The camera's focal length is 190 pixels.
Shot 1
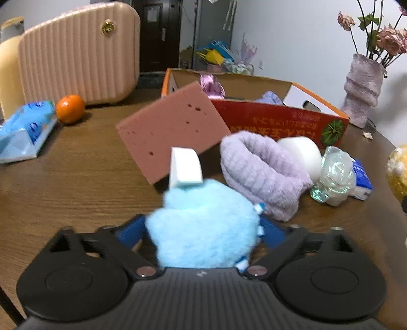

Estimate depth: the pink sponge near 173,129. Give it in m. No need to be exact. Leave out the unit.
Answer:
0.19
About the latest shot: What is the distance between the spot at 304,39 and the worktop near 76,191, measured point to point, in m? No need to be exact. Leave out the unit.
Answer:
1.43
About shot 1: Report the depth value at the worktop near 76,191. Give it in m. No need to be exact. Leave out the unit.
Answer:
0.18
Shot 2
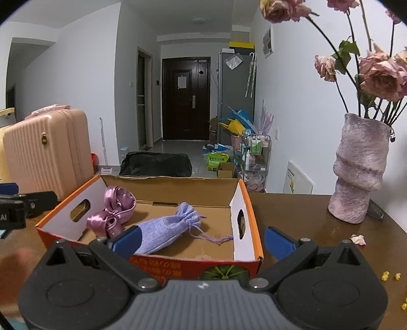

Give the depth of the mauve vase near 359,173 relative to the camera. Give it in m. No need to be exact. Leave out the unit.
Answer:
0.29
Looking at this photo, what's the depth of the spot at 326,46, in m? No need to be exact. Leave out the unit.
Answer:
0.62
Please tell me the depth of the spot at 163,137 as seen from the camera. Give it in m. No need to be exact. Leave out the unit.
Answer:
4.79
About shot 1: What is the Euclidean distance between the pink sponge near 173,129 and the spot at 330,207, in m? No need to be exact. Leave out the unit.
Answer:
0.21
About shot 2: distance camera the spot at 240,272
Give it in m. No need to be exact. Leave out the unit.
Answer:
0.19
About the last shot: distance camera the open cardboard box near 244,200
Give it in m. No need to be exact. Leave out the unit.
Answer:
0.32
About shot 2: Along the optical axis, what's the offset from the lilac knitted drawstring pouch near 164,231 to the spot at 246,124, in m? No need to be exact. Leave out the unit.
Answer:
2.01
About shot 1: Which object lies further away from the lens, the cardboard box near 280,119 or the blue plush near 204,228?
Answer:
cardboard box
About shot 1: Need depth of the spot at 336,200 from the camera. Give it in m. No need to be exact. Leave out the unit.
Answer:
0.18
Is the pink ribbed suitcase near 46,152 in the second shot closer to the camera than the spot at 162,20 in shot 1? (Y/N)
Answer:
Y
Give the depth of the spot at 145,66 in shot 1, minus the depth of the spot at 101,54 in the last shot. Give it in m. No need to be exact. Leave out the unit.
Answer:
2.08
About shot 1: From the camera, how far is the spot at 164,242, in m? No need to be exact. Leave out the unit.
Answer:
0.12
